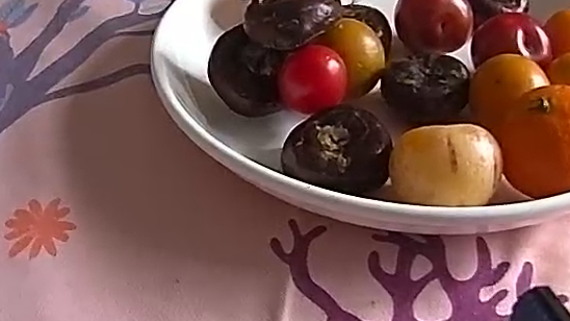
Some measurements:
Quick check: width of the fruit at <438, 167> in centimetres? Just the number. 2.7
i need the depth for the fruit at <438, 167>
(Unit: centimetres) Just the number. 20.7
